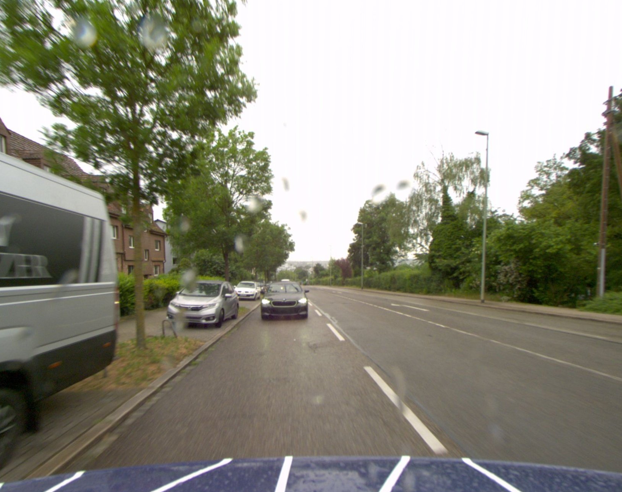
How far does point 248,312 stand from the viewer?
16.8 meters

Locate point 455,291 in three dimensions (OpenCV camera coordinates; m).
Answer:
(11.52, 3.76, 28.35)

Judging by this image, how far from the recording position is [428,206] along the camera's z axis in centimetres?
3387

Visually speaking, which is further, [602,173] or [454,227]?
[454,227]

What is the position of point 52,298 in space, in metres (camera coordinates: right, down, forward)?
(-2.51, 0.51, 3.17)

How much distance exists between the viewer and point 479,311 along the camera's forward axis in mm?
18324

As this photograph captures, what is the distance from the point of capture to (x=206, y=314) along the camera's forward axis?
405 inches

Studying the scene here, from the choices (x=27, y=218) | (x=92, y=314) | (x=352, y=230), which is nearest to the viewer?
(x=27, y=218)

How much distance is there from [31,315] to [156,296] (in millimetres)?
13359

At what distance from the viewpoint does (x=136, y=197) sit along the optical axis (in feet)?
21.4

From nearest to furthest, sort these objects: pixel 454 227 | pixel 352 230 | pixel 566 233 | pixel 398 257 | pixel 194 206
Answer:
pixel 194 206 < pixel 566 233 < pixel 454 227 < pixel 398 257 < pixel 352 230

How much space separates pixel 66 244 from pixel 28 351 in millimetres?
1190

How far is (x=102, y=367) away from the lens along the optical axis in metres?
3.90

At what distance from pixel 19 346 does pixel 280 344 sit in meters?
6.44

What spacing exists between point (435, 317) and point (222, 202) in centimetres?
1130

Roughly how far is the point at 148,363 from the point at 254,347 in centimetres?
286

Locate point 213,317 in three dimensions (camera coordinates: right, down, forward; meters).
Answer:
(-3.05, 2.23, 10.35)

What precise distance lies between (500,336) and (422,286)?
26.2m

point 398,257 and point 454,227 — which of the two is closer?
point 454,227

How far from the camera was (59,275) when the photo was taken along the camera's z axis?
129 inches

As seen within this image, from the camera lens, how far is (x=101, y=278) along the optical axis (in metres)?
4.10

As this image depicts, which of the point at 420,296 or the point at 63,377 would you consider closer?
the point at 63,377

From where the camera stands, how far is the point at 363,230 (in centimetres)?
5602
